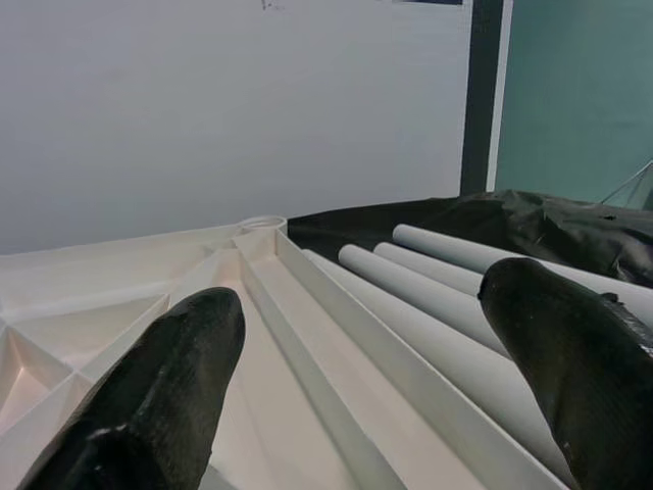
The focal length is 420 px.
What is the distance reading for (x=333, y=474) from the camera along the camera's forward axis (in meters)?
0.177

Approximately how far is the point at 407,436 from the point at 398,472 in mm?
19

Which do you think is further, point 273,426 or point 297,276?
point 297,276

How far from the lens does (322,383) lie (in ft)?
0.712

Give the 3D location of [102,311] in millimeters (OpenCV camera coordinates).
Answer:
(-165, 46, 298)

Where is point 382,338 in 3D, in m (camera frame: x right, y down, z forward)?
(0.028, 0.050, 0.230)

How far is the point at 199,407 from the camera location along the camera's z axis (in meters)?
0.073

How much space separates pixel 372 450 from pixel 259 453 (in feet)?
0.179

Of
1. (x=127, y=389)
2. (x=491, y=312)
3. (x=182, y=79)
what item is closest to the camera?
(x=127, y=389)

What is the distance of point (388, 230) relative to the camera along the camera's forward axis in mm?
484

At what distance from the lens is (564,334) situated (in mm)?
75

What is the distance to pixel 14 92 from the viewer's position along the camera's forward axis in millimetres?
481

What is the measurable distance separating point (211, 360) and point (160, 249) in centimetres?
35.1

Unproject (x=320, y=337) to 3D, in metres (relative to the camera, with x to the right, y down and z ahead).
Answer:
(-0.007, 0.055, 0.257)

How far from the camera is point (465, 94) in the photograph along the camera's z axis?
769 millimetres

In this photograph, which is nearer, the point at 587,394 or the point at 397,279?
the point at 587,394

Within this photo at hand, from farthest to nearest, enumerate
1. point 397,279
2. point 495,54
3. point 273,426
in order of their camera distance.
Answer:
point 495,54
point 397,279
point 273,426

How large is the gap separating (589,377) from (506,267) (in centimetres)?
3.3

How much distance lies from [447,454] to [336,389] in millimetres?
62

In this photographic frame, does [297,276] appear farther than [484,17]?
No

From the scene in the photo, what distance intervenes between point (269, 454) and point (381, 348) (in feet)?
0.255

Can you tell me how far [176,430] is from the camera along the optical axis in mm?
64

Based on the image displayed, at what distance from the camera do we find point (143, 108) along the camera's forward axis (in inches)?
21.24
